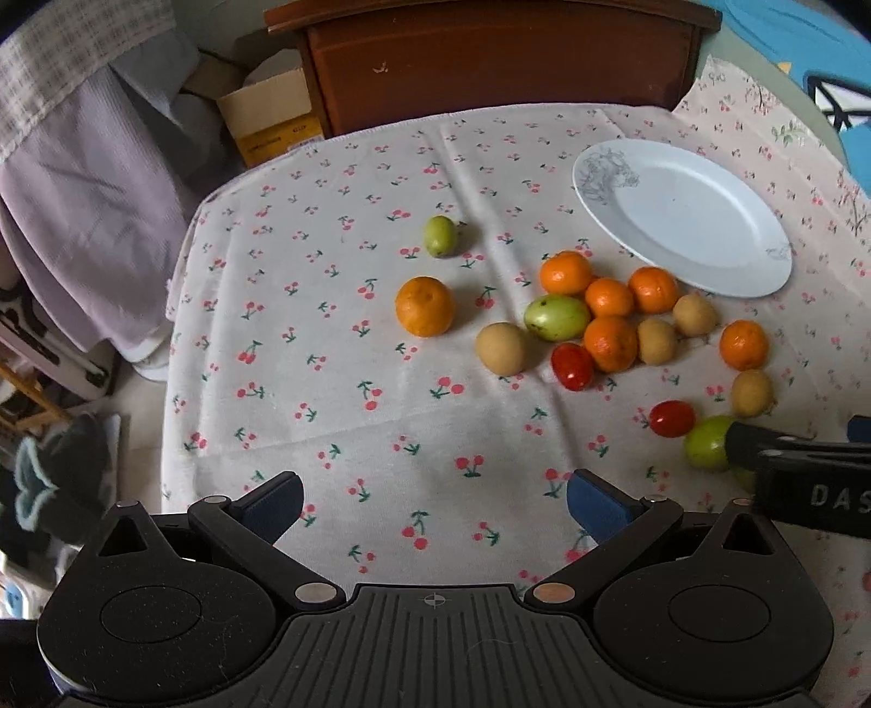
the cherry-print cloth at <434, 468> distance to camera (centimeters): 20.1
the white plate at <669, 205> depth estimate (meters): 0.284
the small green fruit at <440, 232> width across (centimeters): 2.2
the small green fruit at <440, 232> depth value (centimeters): 26.1
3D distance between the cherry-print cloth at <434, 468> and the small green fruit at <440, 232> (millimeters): 154
